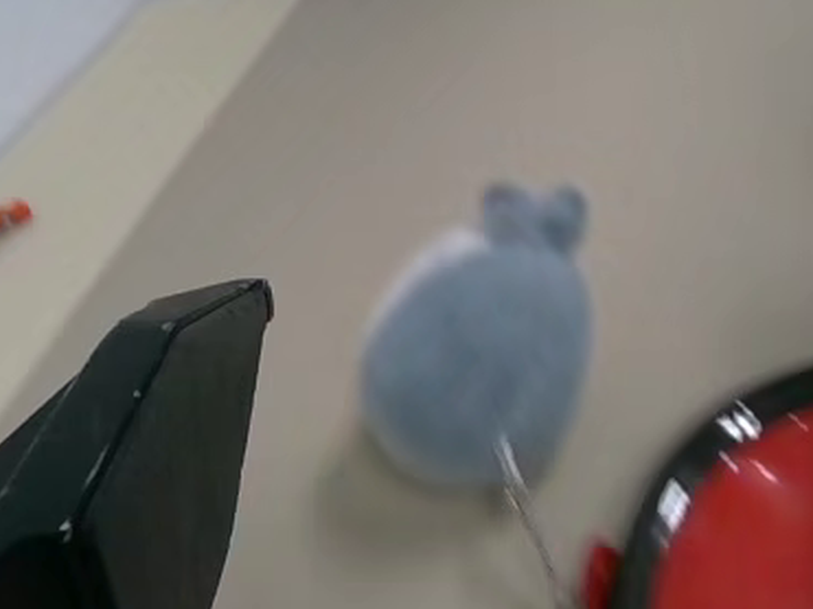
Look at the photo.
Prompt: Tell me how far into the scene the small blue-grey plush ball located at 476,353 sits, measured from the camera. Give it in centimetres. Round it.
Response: 25

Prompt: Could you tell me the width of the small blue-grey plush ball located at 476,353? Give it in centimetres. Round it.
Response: 7

